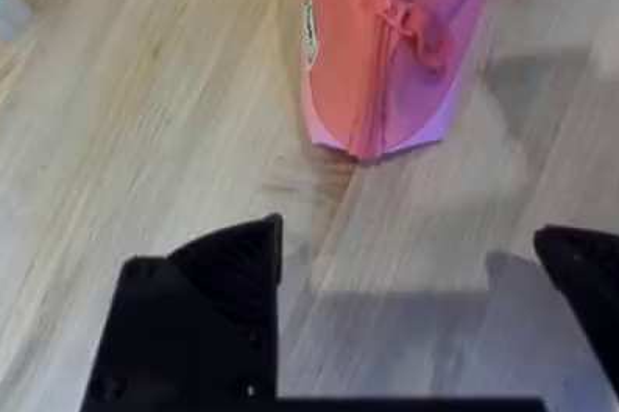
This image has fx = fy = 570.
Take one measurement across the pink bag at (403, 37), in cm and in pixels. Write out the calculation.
Physical span ≈ 8.4 cm
Opposite edges: (306, 37), (470, 37)
Span in pixels = 470 - 306 = 164 px
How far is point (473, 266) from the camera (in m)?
0.30
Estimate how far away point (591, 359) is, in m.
0.28
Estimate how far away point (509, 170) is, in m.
0.31
